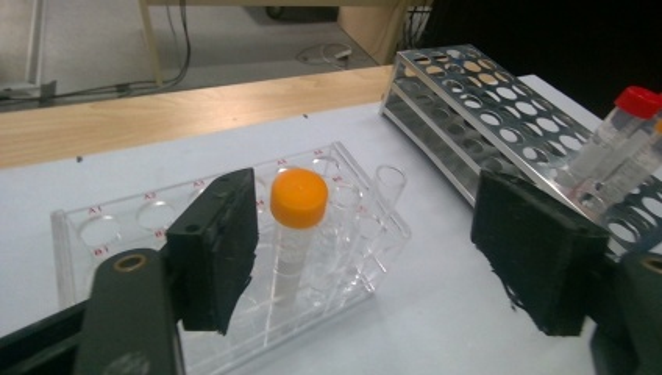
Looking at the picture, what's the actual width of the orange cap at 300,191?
2.0 centimeters

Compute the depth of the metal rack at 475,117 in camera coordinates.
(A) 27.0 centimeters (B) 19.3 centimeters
(A) 27.0 centimeters

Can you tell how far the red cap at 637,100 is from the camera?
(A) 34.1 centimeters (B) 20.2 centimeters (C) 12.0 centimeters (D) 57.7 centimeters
(B) 20.2 centimeters

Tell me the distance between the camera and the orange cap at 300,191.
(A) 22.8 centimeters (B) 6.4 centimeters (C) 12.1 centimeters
(C) 12.1 centimeters

